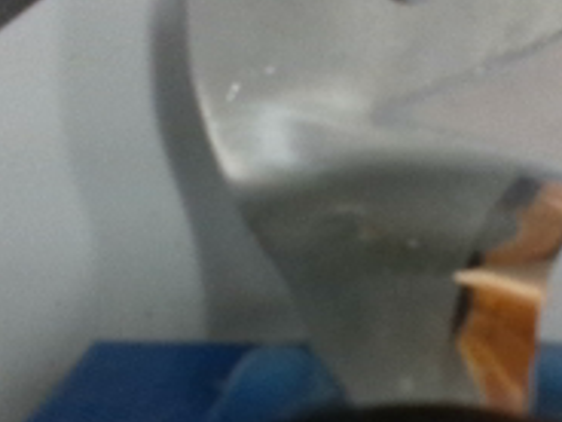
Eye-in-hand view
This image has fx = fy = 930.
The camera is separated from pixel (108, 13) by 10.8 cm.
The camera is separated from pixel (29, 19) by 10.8 cm.
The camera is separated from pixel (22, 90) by 10.6 cm.
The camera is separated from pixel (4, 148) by 10.5 cm.
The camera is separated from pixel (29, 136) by 10.5 cm.
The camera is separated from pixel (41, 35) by 10.7 cm.
